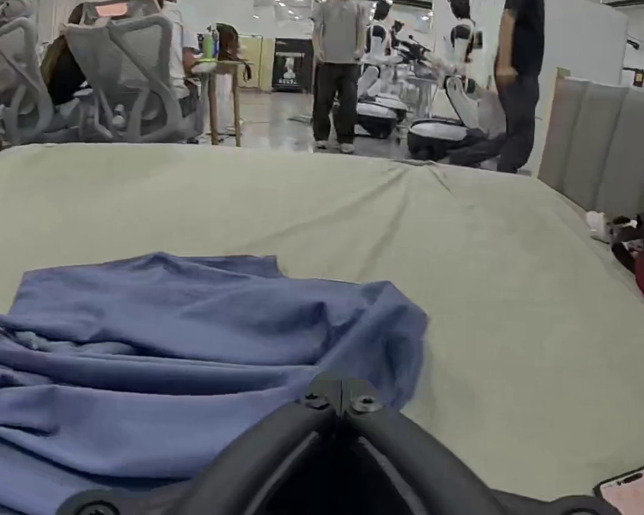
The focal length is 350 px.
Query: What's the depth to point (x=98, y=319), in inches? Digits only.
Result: 12.6
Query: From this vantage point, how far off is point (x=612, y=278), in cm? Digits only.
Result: 46.1
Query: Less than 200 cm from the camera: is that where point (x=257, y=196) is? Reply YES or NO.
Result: YES.
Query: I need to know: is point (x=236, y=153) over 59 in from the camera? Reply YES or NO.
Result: NO.
